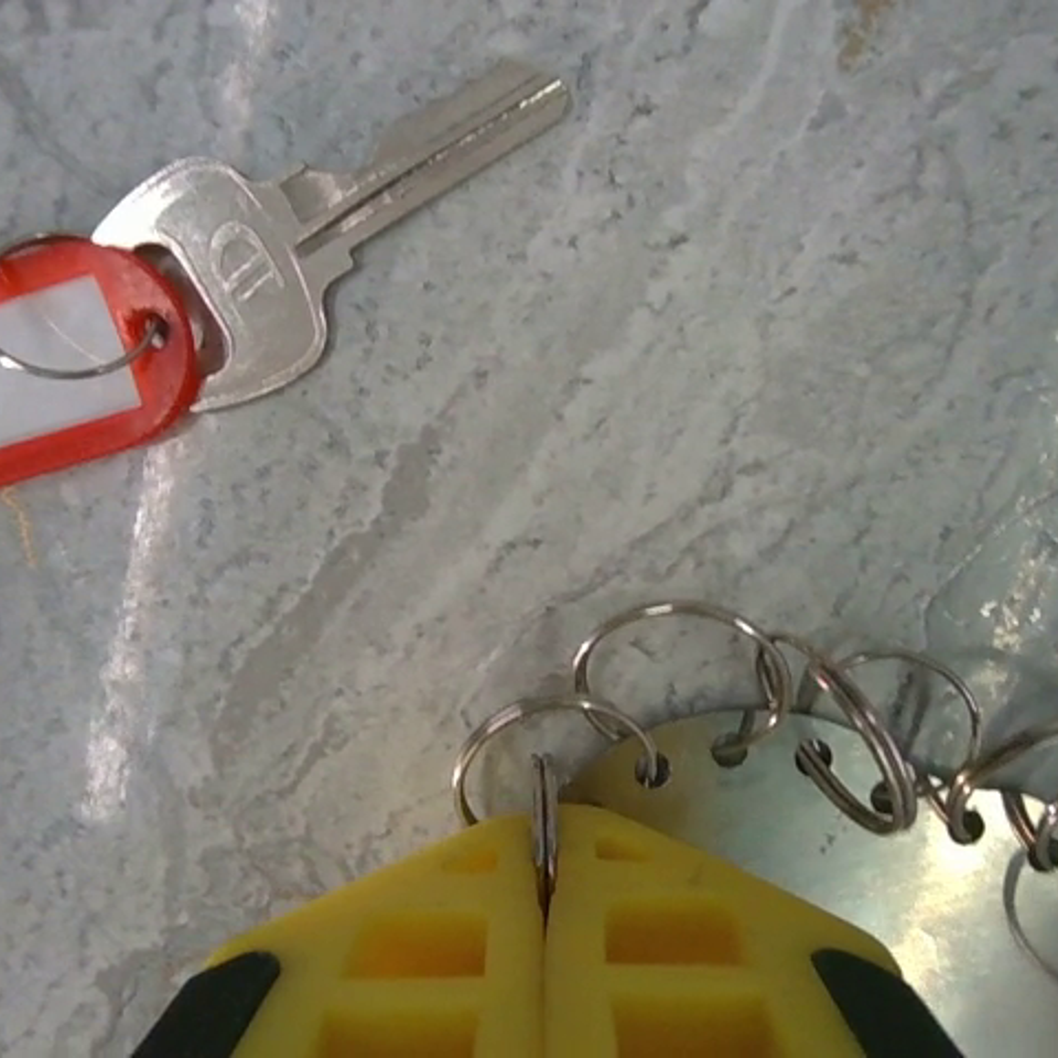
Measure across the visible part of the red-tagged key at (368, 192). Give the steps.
True span ≈ 4.5 cm
Endpoints: (192, 296), (561, 81)
Span in pixels = √((561 − 192)² + (296 − 81)²) = 427 px
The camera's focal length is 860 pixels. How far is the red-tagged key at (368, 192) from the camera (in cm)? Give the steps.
Distance = focal length × true span / span in pixels = 860 × 4.5 / 427 = 9.1 cm
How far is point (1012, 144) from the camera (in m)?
0.089
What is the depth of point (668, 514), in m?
0.096
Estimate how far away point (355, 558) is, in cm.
9.7
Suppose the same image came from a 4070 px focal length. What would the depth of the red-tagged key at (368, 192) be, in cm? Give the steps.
Distance = focal length × true span / span in pixels = 4070 × 4.5 / 427 = 42.9 cm
